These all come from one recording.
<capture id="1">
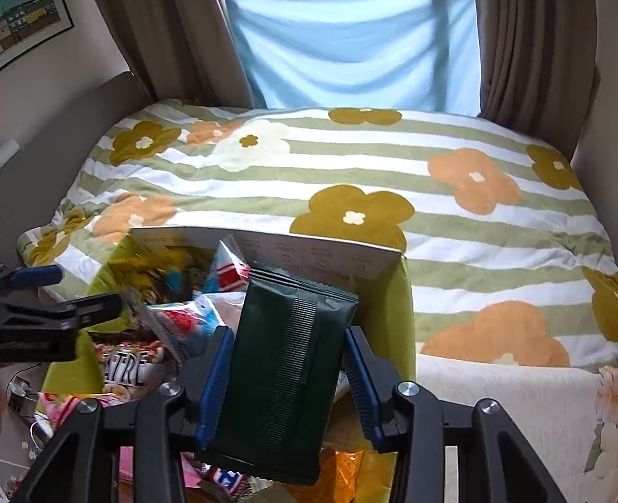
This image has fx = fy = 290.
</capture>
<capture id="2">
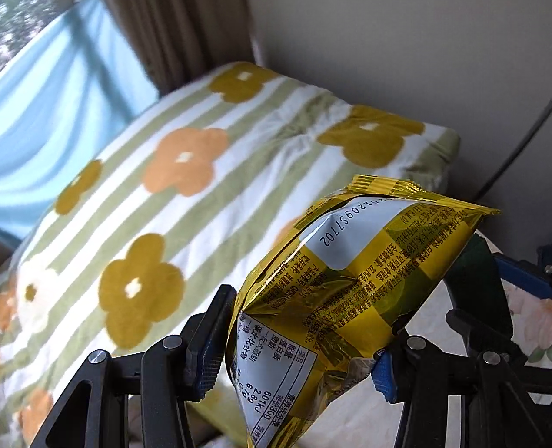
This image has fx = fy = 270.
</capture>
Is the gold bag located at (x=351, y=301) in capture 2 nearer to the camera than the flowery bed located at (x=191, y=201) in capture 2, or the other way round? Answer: The gold bag.
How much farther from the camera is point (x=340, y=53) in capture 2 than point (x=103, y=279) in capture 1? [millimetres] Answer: 527 millimeters.
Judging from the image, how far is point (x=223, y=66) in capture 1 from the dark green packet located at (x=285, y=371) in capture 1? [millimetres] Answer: 1404 millimeters.
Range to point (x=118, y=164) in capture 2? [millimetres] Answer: 789 millimeters.
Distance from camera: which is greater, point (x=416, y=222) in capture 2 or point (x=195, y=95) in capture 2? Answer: Point (x=195, y=95) in capture 2.
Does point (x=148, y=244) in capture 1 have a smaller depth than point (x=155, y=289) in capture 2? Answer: Yes.
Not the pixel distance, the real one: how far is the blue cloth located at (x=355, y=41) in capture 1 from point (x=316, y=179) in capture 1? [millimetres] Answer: 779 millimeters.
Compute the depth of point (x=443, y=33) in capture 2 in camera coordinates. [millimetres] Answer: 461 millimeters.
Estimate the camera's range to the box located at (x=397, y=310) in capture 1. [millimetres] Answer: 203 millimeters.
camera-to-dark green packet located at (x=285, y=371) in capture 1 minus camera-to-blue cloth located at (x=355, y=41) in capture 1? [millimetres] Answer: -892 millimeters.
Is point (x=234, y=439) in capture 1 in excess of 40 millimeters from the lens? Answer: Yes.
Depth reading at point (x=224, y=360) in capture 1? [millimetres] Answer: 93 millimeters.
